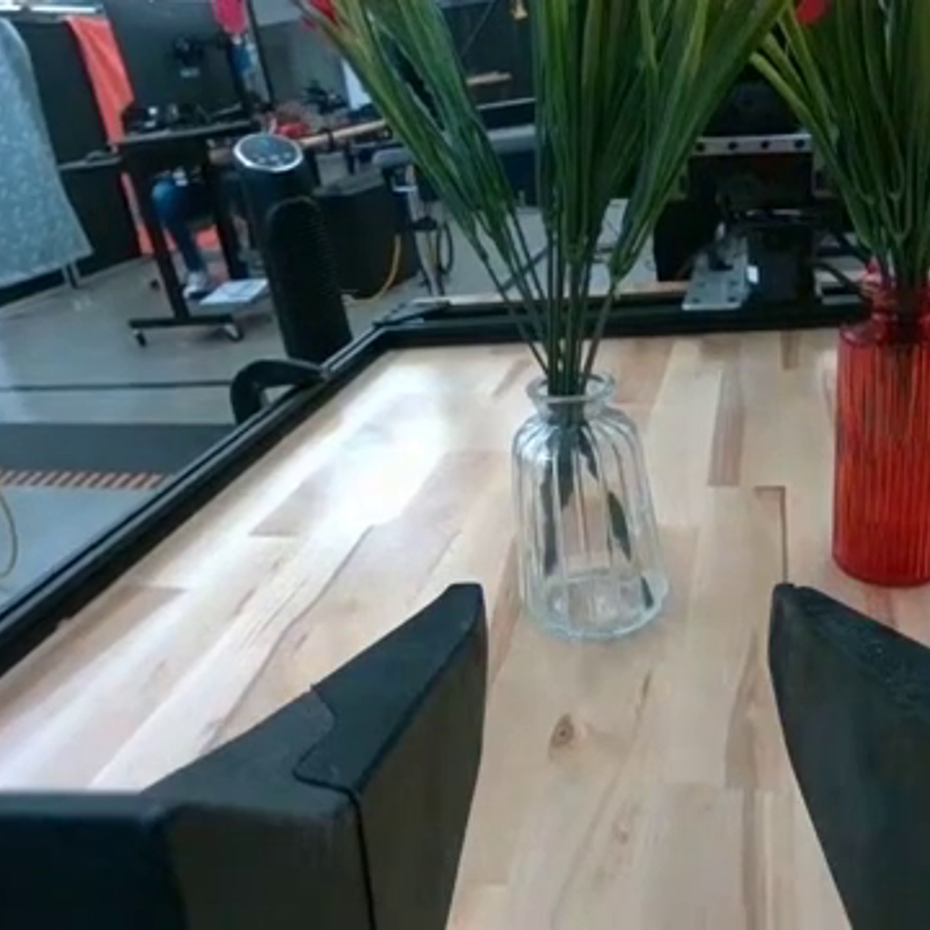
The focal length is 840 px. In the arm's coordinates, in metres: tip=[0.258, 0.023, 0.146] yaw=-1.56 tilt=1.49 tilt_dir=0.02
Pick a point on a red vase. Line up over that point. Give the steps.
Red vase: pixel (900, 386)
Going straight down, the gripper lands: below the picture
Offset right in the picture: about 0.125 m
Offset up in the picture: about 0.234 m
Picture right, in the arm's axes = (cos(yaw), sin(yaw)) = (cos(-1.56), sin(-1.56)) = (0.011, -1.000)
Picture up, in the arm's axes = (-sin(yaw), cos(yaw)) = (1.000, 0.011)
Move = offset right * picture right + offset up * picture up = 0.125 * (0.011, -1.000) + 0.234 * (1.000, 0.011) = (0.235, -0.122) m
Target = tip + move = (0.258, 0.023) + (0.235, -0.122) = (0.493, -0.099) m
Distance to move = sqrt(0.235^2 + (-0.122)^2) = 0.265 m
Lined up to begin with (within 0.02 m)? 0.265 >= 0.02, so no
